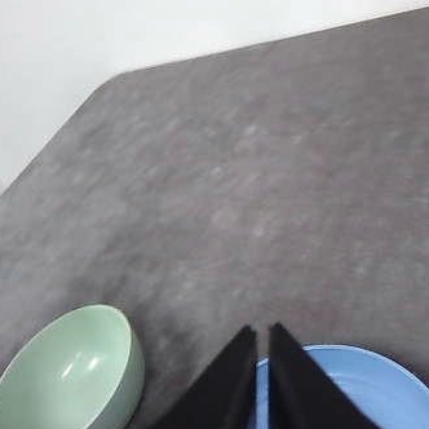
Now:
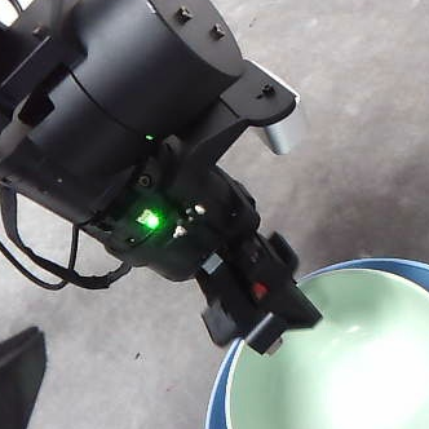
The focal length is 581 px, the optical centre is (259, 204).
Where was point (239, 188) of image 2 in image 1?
moved
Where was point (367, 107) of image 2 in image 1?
[271, 228]
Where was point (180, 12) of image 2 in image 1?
moved
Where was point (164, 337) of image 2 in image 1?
out of view
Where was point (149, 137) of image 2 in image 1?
moved
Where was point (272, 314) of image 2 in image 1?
moved
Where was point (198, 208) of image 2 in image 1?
moved
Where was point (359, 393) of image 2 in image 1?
out of view
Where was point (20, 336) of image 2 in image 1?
on the gripper
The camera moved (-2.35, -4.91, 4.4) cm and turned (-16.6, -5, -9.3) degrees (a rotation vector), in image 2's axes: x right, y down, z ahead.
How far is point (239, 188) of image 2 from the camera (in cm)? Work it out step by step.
Match in image 1: it moved, so can't triangulate
Depth ≈ 29.1 cm
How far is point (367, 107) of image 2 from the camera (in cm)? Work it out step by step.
Match in image 1: (271, 228)
Lens distortion: small
Corrected for the turn = (271, 228) rotated by (16.6, 5, 9.3) degrees = (333, 63)
Shift in y = 63 - 107 = -44 px
Pixels from centre = 63 - 204 = -141 px
Depth = (focal length × move down - pixels from centre × move ahead) / shift = (581 × (-4.91) - (-141) × 4.4) / (-44) = (-2852.71 - (-620.4)) / (-44) = -2232.31 / (-44) = 50.7 cm
